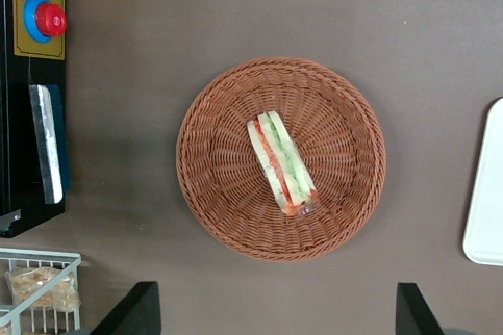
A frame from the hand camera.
Which half of a mirrored copy of this photo contains the part of the round reddish-brown wicker basket at [332, 125], right or left?
A) right
B) left
Answer: B)
Which half of the frame is the better place to drop a tool that must not touch the part of the round reddish-brown wicker basket at [332, 125], left or right?
A) left
B) right
Answer: A)
